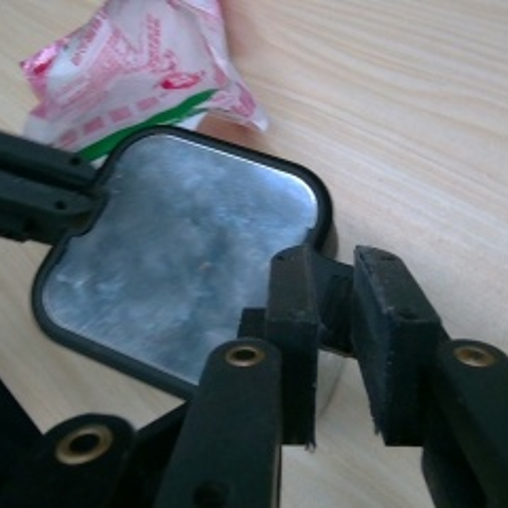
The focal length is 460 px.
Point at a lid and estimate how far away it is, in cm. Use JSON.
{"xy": [183, 255], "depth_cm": 14.1}
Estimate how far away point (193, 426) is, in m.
0.057
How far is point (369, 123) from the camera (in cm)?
25.1
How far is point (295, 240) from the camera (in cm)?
13.9
